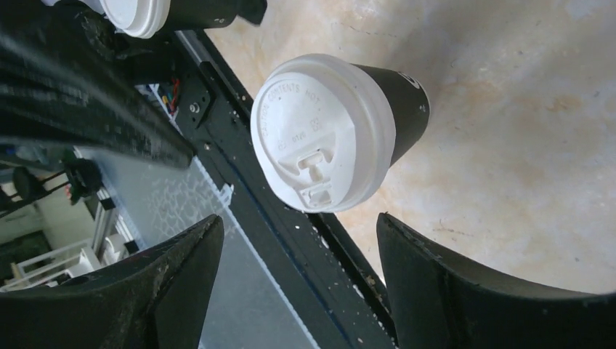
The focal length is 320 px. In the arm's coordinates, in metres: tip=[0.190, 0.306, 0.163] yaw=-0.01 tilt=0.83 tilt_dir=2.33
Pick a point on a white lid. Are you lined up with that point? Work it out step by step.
White lid: pixel (322, 120)
Where the gripper would land if lowered vertically: (329, 203)
Gap right in the image ≈ -0.006 m
Gap up in the image ≈ 0.044 m
Image right, in the arm's axes = (cos(yaw), sin(yaw)) = (cos(-0.01), sin(-0.01)) = (1.000, -0.010)
Image up, in the arm's axes = (-sin(yaw), cos(yaw)) = (0.010, 1.000)
Move = gap right · image right + gap up · image up = -0.006 · (1.000, -0.010) + 0.044 · (0.010, 1.000) = (-0.006, 0.044) m
Goal = tip + move = (0.190, 0.306) + (-0.006, 0.044) = (0.184, 0.350) m
Distance to move = √((-0.006)² + 0.044²) = 0.044 m
Lined up (within 0.02 m)? 0.044 ≥ 0.02, so no
